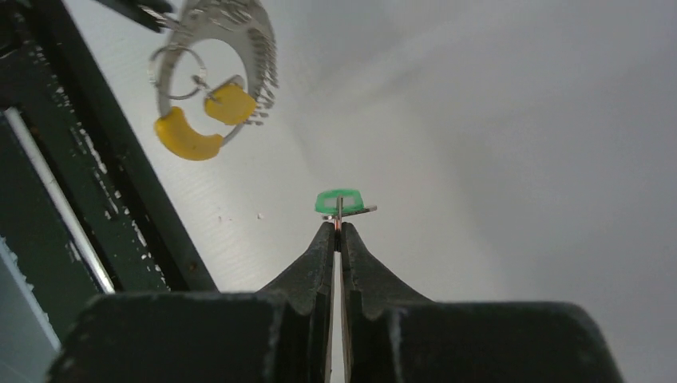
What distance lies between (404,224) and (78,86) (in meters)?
0.34

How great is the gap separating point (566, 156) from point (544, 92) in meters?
0.07

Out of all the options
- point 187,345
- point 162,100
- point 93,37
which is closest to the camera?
point 187,345

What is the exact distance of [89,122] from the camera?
32.8 centimetres

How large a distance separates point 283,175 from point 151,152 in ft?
0.43

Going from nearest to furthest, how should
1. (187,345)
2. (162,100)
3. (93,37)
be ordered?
(187,345)
(162,100)
(93,37)

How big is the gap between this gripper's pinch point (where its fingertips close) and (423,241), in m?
0.20

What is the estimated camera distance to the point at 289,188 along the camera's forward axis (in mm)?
329

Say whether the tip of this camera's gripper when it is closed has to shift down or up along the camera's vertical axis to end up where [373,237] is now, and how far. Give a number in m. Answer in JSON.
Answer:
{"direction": "down", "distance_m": 0.027}

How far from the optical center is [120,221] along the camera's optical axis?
1.075 ft

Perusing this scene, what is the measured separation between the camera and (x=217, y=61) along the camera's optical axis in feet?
1.06

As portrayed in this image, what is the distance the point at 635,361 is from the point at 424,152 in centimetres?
29.8

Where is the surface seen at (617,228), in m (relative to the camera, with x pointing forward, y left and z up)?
(0.334, -0.272, -0.036)

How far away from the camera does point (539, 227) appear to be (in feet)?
1.09

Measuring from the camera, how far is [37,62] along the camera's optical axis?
320 mm

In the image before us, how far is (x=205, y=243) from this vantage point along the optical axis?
332 millimetres

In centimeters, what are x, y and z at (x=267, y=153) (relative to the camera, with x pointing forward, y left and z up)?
(32.8, 7.1, 3.6)

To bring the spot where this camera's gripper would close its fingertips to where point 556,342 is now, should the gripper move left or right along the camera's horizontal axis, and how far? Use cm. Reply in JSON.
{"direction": "right", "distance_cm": 2.2}

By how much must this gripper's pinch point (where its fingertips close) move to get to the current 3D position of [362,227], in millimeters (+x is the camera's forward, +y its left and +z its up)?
(182, -22, -17)

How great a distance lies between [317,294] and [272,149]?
26.7cm

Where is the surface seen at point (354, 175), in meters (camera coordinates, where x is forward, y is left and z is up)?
(0.329, -0.013, 0.016)

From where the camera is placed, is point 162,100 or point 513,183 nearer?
point 162,100

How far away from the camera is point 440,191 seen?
0.33 m

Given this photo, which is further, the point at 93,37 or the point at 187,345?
the point at 93,37

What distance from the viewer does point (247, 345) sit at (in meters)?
0.03

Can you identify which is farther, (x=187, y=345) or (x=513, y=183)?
(x=513, y=183)

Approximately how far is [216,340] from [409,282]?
321 millimetres
